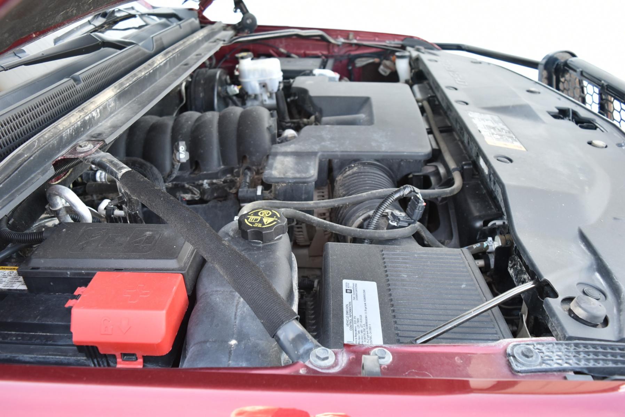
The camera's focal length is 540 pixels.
(1) Would a 300mm slot accommodate the red battery terminal cover near [129, 315] widthwise?
Solution: yep
(2) How wide must the gripper open to fit around the metal rod near [475, 312] in mm? Number only.
Solution: 10
(3) Identify the one closer to the camera: the air filter box near [402, 295] or the metal rod near [475, 312].
Solution: metal rod
